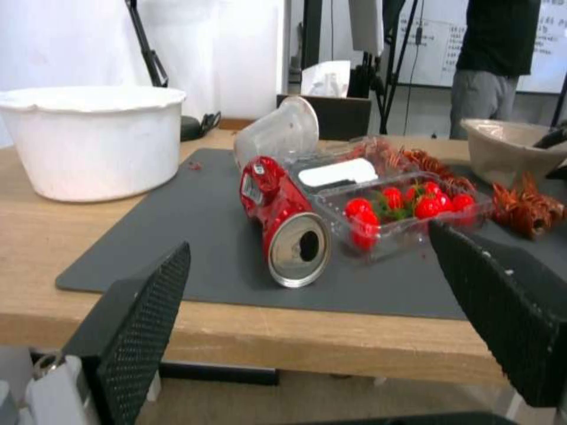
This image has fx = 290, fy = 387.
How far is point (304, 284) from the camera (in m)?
0.24
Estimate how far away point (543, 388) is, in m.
0.07
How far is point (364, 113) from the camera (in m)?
0.70
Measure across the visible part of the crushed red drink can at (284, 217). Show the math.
True size ≈ 13.1 cm
Opposite edges: (260, 156), (311, 282)
Size in pixels = √((311 − 260)² + (282 − 156)²) = 136 px
